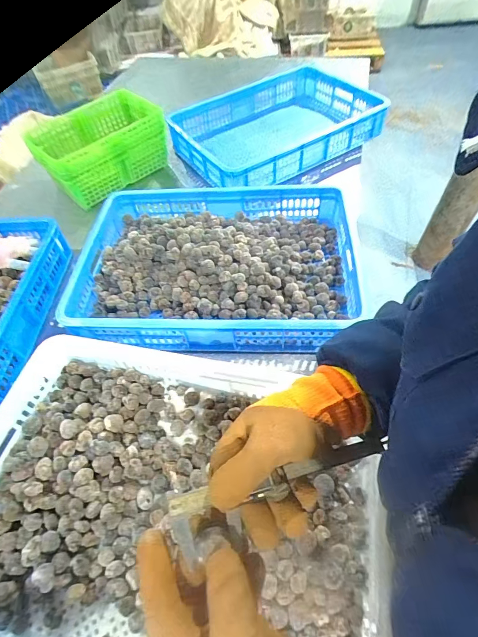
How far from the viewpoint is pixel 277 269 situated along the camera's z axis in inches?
27.87

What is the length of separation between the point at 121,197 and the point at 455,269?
79.4cm

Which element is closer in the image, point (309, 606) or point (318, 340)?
point (309, 606)

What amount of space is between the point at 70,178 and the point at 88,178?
0.049m

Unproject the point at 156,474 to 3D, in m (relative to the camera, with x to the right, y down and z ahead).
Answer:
(-0.129, 0.244, 0.530)

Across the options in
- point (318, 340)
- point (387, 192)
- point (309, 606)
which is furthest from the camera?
point (387, 192)

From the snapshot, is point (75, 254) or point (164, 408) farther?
point (75, 254)

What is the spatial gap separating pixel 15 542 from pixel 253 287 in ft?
1.799

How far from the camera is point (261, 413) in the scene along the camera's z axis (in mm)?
305

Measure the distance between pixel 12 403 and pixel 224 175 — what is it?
2.277 ft

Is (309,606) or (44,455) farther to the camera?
(44,455)

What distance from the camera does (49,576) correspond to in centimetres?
43.5

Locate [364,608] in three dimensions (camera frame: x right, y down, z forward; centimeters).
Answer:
(15.7, 36.3, 42.4)

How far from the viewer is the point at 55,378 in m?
0.615

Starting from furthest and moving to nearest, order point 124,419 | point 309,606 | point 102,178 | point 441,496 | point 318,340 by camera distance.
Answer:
point 102,178
point 318,340
point 124,419
point 309,606
point 441,496

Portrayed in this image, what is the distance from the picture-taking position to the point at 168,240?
0.748m

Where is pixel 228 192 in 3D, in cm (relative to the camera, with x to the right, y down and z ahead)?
(-2.6, -30.1, 81.0)

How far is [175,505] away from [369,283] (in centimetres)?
162.0

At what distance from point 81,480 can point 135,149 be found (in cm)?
83.9

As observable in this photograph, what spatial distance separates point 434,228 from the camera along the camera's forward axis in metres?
1.581

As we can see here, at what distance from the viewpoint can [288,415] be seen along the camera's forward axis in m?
0.295

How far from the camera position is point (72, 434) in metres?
0.540

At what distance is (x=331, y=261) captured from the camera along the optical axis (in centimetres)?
75.9
